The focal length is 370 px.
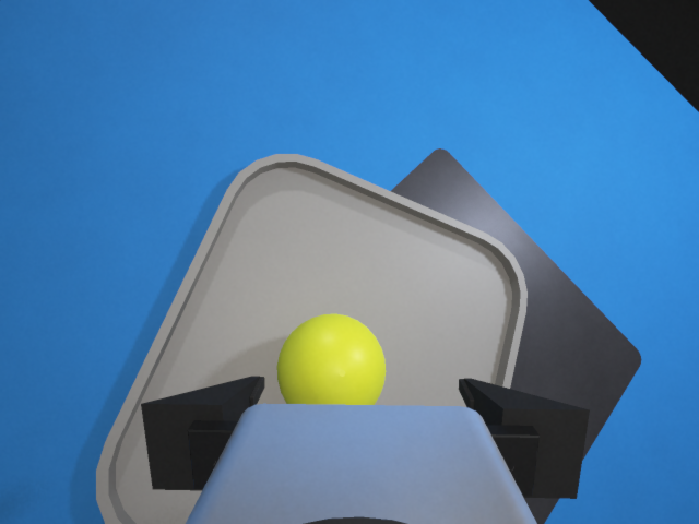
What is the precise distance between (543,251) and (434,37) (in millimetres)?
239

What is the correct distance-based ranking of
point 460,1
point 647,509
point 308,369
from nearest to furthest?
point 308,369, point 647,509, point 460,1

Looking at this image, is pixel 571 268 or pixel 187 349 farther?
pixel 571 268

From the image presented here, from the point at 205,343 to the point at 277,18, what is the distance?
293mm

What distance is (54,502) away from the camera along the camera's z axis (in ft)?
0.753

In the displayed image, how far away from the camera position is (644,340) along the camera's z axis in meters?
0.352

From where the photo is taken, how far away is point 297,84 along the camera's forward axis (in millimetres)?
325

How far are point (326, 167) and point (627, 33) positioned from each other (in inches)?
81.82

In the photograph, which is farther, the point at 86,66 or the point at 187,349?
the point at 86,66

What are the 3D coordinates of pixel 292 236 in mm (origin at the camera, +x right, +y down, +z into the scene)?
(-46, -21, 293)

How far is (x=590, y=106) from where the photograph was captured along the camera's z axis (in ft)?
1.302

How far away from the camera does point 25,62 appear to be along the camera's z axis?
0.278 metres

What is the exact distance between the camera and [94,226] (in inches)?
10.47

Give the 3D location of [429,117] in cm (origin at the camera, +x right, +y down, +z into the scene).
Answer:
(7.6, -13.8, 34.9)

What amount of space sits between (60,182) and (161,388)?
16.7 centimetres

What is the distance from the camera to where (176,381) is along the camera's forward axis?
0.835 feet

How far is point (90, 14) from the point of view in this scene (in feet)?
0.973
